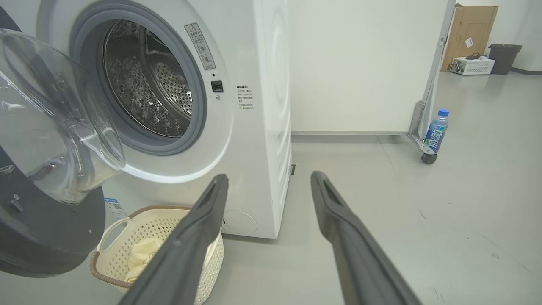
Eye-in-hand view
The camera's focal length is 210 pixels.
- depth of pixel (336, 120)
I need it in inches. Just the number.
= 40.7
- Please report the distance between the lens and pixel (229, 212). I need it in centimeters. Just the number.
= 57.4
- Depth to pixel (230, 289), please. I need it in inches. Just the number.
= 20.4
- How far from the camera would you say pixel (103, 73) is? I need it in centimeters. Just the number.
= 50.5
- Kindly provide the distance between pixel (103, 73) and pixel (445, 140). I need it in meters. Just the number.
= 1.417
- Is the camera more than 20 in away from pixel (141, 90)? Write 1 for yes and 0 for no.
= 1
